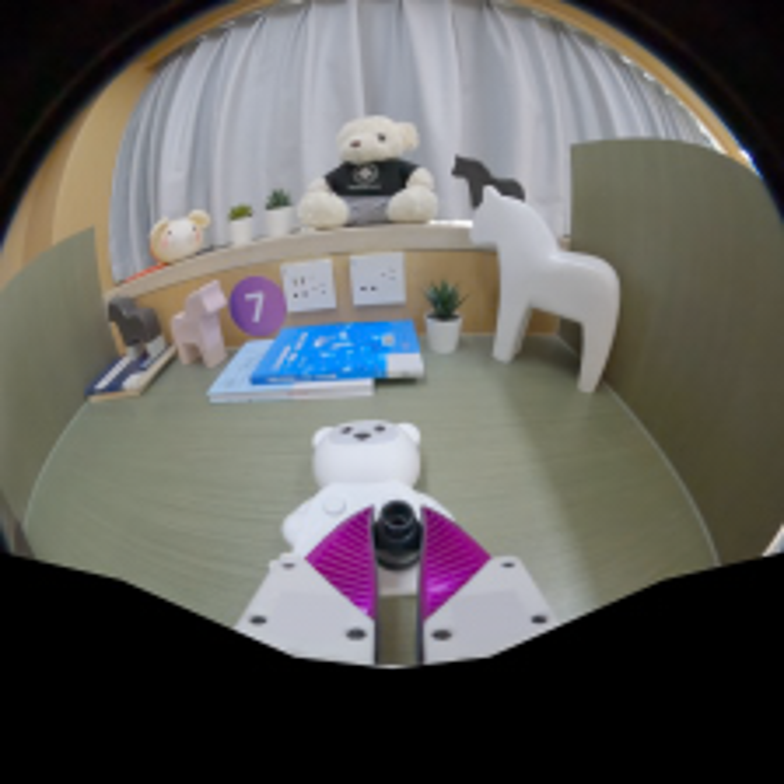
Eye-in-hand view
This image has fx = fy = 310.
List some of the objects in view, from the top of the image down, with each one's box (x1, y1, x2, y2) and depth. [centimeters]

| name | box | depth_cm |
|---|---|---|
| white teddy bear | [298, 116, 438, 228] | 45.1 |
| black horse figurine | [452, 158, 525, 210] | 44.4 |
| white horse figurine | [469, 186, 620, 392] | 34.9 |
| small potted plant | [266, 189, 294, 238] | 48.4 |
| small potted plant | [228, 203, 256, 245] | 52.2 |
| white bear figurine | [150, 210, 210, 262] | 46.8 |
| white wall socket | [350, 252, 406, 304] | 47.4 |
| white wall socket | [280, 259, 336, 312] | 47.9 |
| purple round sign | [231, 276, 287, 336] | 49.9 |
| small potted plant | [424, 280, 466, 354] | 45.4 |
| pink horse figurine | [172, 280, 228, 368] | 44.2 |
| blue book | [252, 318, 424, 385] | 43.5 |
| light blue book | [206, 340, 374, 402] | 40.1 |
| white teddy bear | [284, 420, 448, 556] | 21.9 |

